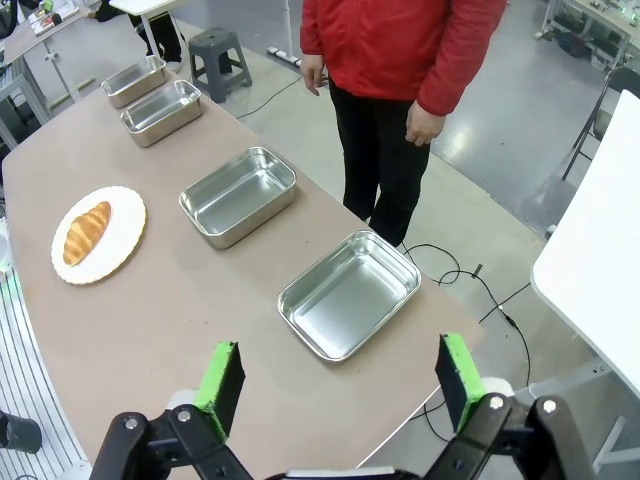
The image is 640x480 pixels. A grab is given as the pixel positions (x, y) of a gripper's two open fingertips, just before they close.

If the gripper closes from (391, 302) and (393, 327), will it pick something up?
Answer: No

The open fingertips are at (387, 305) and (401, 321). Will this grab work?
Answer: Yes

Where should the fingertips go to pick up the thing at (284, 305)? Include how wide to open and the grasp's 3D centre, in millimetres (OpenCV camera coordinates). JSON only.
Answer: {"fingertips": [[371, 309], [401, 333]], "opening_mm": 55, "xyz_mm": [93, 105, 500]}

